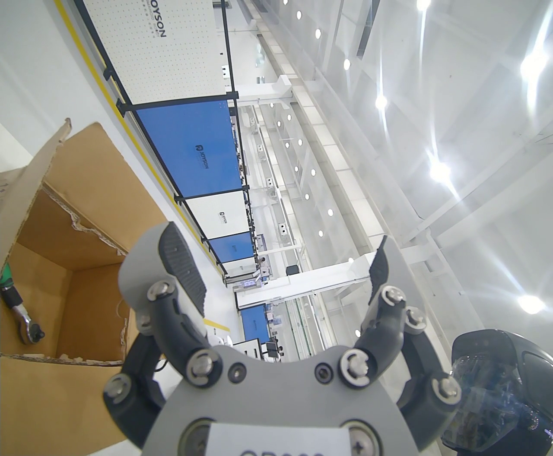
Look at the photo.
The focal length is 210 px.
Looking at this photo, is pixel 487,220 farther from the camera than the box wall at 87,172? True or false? true
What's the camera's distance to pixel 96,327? 0.42 m
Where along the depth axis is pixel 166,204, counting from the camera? 2.75 m
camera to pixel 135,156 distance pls 2.12 m
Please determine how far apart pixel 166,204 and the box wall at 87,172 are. 2.73 m
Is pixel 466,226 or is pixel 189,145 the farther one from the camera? pixel 466,226
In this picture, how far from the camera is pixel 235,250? 5.01 m
